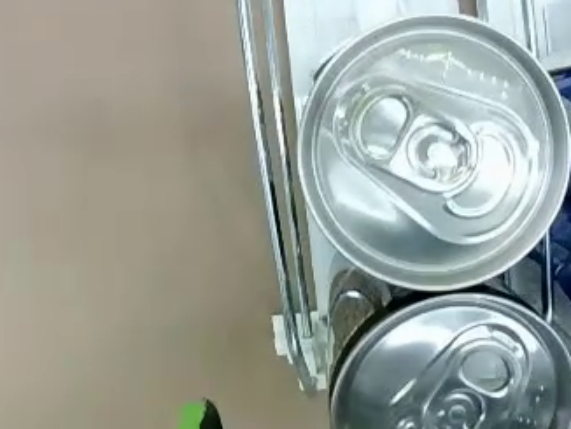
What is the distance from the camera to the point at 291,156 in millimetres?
240

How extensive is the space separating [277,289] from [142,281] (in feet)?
0.181

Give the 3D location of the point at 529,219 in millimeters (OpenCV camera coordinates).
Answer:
(46, 1, 113)

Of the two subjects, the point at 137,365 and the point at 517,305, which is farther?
the point at 137,365

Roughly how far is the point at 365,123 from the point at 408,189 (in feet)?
0.048

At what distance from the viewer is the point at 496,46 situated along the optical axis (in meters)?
0.111

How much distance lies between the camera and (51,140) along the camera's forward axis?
0.247 meters

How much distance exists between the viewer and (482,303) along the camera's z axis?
4.61 inches

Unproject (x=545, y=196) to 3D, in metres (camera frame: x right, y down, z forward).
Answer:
(0.049, -0.003, 0.112)

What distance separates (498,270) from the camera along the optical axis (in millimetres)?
114

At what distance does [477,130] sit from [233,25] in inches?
5.73

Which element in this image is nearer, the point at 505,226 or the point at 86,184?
the point at 505,226

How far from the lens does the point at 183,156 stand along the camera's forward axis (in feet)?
0.799

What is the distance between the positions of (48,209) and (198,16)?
9.9cm

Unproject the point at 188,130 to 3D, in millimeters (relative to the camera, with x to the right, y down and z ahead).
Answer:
(-38, -32, 242)

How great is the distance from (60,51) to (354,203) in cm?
17.4

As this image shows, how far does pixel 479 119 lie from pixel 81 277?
192mm

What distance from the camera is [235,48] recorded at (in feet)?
0.774

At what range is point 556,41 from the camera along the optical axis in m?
0.217

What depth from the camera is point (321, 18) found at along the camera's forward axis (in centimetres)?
22.4

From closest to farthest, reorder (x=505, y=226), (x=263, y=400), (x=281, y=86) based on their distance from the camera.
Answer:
(x=505, y=226), (x=281, y=86), (x=263, y=400)

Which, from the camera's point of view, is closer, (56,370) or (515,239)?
(515,239)

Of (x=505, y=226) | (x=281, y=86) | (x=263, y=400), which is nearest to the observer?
(x=505, y=226)
